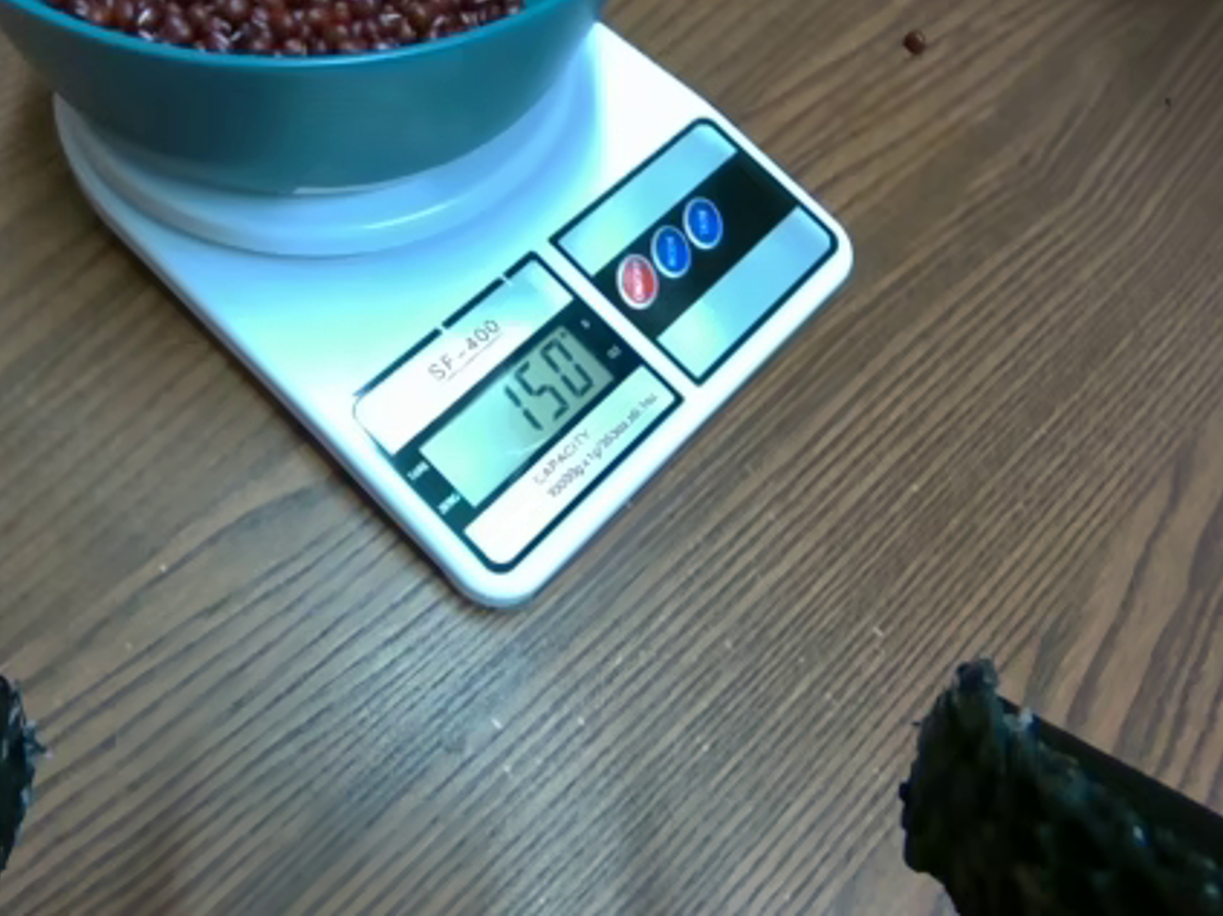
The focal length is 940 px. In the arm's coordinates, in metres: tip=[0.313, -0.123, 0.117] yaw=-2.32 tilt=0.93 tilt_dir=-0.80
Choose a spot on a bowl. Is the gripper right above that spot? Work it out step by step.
Bowl: at (313, 108)
Where the gripper would land: (444, 810)
Offset right in the picture ≈ -0.030 m
Offset up in the picture ≈ 0.116 m
Picture right, in the arm's axes = (cos(yaw), sin(yaw)) = (cos(-2.32), sin(-2.32)) = (-0.681, -0.732)
Picture up, in the arm's axes = (-sin(yaw), cos(yaw)) = (0.732, -0.681)
Move = offset right · picture right + offset up · picture up = -0.030 · (-0.681, -0.732) + 0.116 · (0.732, -0.681) = (0.105, -0.057) m
Target = tip + move = (0.313, -0.123) + (0.105, -0.057) = (0.418, -0.180) m
Length of the move = √(0.105² + (-0.057)²) = 0.119 m
Lined up (within 0.02 m)? 0.119 ≥ 0.02, so no
